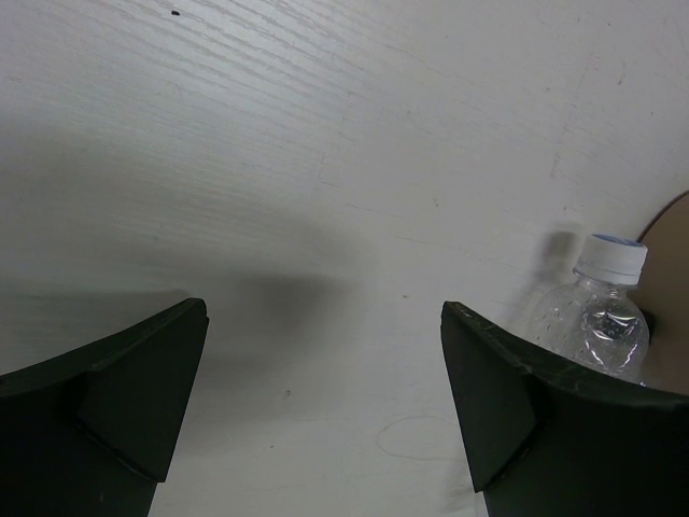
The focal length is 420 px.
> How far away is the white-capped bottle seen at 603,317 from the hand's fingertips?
6.9 in
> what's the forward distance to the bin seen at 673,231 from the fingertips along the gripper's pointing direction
4.3 in
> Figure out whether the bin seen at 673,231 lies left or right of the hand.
Right
